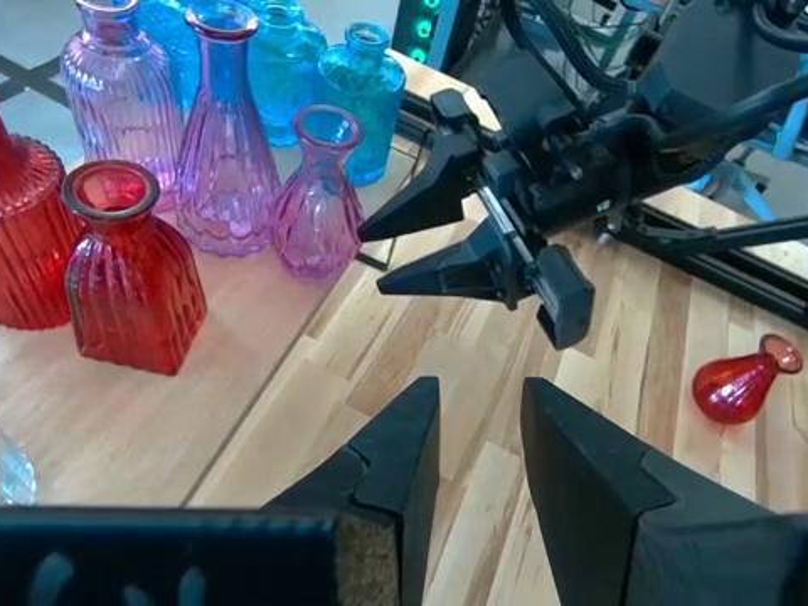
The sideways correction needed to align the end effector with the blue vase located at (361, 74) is 6.3cm to the left.
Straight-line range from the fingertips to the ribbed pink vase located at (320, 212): 24.4cm.
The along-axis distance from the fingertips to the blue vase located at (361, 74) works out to 30.1cm.
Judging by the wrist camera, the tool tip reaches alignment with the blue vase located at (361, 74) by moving up.
